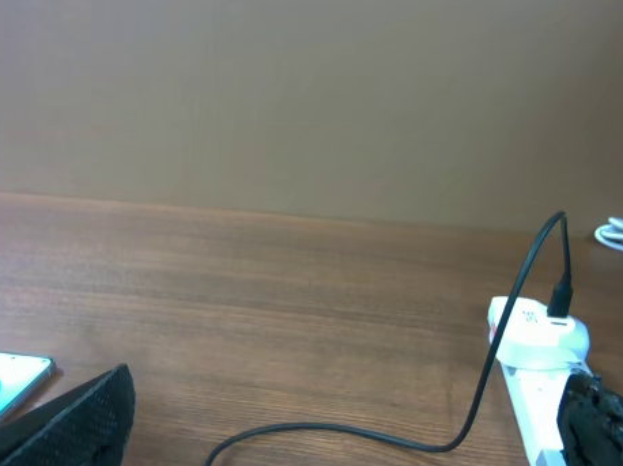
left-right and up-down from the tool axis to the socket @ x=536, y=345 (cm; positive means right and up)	[13.9, -14.1]
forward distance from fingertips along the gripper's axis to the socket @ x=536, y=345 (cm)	19.2
